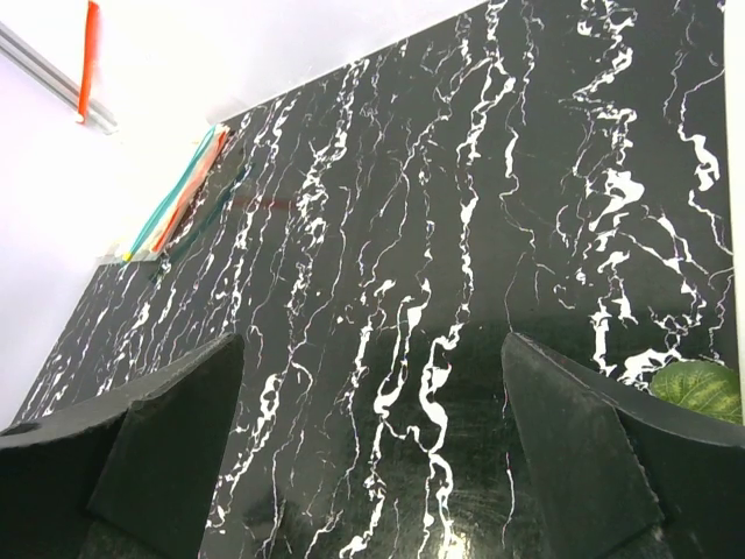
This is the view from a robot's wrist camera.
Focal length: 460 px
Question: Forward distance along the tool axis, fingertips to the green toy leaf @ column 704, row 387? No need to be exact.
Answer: Approximately 0.03 meters

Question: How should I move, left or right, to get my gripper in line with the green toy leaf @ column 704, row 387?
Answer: Right

